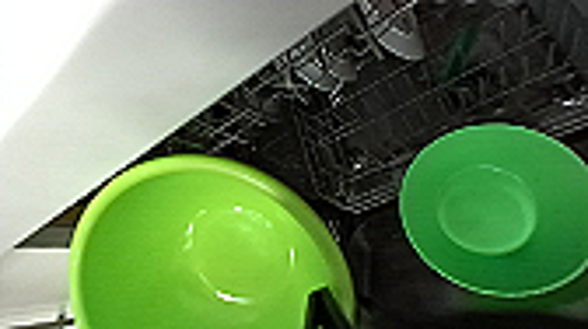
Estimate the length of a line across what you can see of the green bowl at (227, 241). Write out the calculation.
True size ~ 13.0 cm
Endpoints: (75, 241), (330, 241)
Apparent size = 330 - 75 = 255 px
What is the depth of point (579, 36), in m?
0.348
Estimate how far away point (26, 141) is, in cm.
14.8
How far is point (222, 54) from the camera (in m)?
0.127
